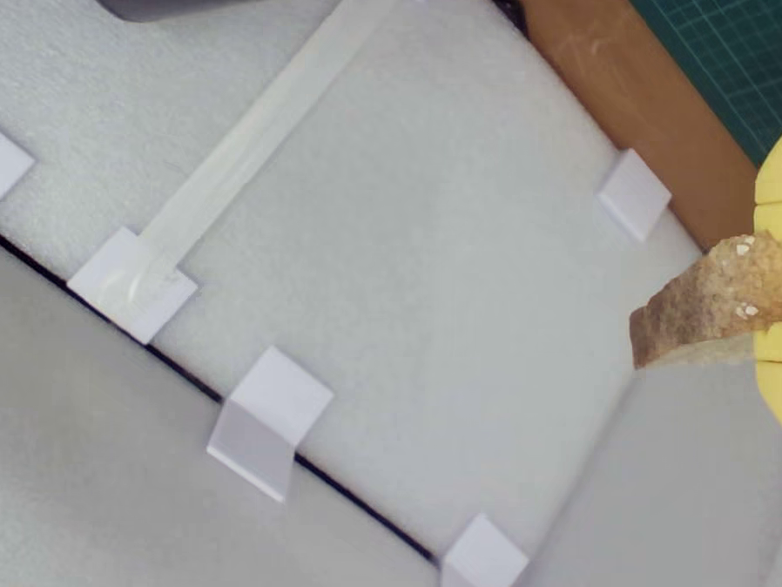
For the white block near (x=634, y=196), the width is 7.9 centimeters.
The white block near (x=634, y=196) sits 71.1 centimeters from the camera.
